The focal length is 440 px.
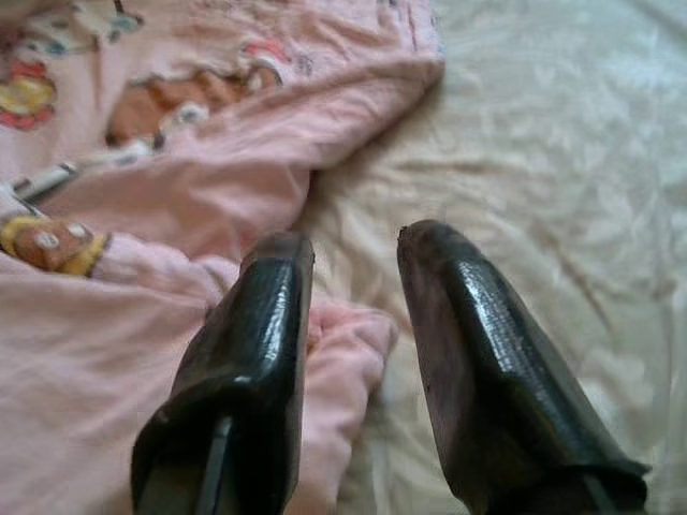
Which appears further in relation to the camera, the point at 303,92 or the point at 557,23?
the point at 557,23

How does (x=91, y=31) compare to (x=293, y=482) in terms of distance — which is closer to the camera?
(x=293, y=482)

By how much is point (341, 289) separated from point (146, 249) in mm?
131

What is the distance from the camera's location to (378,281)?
31.0cm

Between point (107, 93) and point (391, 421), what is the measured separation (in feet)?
1.52

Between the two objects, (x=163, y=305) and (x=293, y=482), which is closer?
(x=293, y=482)

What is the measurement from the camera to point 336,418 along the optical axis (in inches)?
8.41

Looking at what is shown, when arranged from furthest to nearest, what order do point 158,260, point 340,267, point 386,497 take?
point 340,267 > point 158,260 > point 386,497

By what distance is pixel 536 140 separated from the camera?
1.403ft

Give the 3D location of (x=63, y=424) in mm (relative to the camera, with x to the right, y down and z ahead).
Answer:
(-128, 80, 199)

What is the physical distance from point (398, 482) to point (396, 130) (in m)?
0.33

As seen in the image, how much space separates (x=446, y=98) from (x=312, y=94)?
0.17 meters

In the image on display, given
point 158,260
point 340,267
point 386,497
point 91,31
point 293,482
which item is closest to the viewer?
point 293,482

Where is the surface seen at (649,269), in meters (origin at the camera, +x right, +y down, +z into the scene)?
(0.228, 0.012, 0.311)

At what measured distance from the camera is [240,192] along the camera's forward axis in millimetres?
310

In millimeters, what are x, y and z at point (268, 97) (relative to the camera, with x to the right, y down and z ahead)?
(-69, -152, 416)

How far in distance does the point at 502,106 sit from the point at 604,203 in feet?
0.56

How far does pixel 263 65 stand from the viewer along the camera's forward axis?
48.5 cm

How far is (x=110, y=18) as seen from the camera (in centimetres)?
62.2

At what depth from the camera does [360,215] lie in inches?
14.11

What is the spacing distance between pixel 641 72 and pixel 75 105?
654mm

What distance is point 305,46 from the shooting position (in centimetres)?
54.6

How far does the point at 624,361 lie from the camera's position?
0.868 feet
